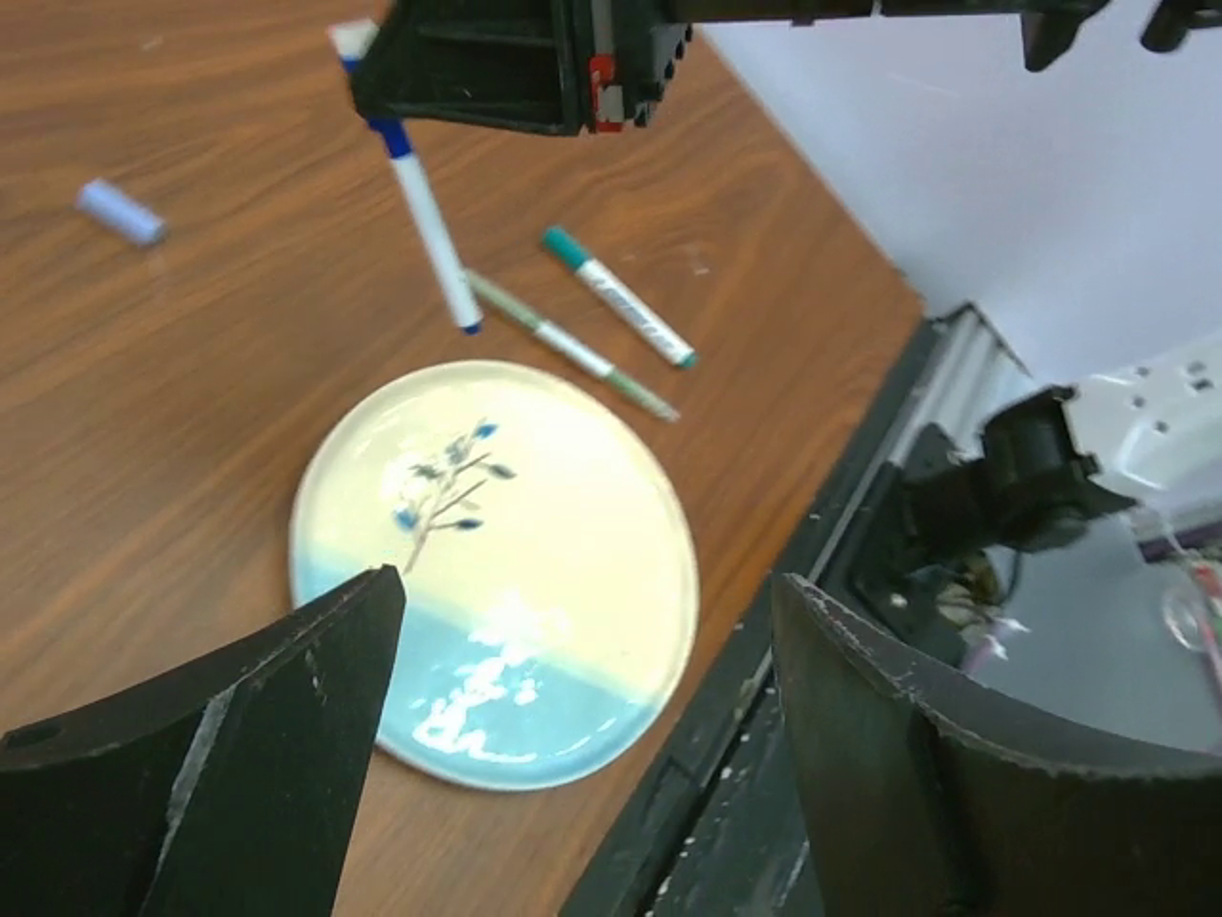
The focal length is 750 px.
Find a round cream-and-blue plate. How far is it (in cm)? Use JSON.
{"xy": [575, 709], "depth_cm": 35.1}
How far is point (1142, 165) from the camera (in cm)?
59.6
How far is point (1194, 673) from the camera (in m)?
0.710
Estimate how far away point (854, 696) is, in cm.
9.5
